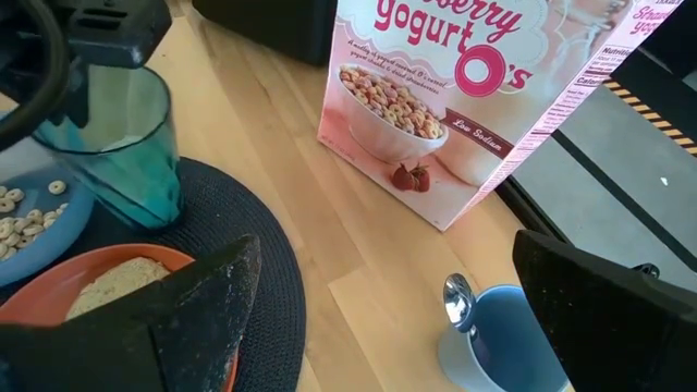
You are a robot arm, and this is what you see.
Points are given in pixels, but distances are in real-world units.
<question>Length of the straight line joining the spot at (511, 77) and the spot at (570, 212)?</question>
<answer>1.508 meters</answer>
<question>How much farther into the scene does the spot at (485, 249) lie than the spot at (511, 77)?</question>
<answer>0.138 meters</answer>
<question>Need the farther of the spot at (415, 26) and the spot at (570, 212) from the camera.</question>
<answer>the spot at (570, 212)</answer>
